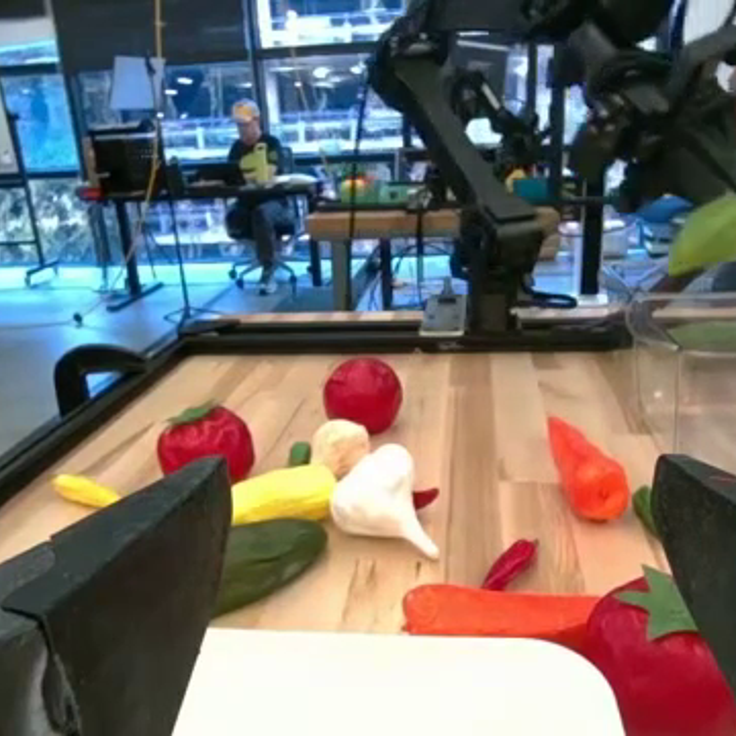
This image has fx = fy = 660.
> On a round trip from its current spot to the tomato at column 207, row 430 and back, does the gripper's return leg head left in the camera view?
No
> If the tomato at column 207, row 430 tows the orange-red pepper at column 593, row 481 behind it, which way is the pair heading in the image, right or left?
Left
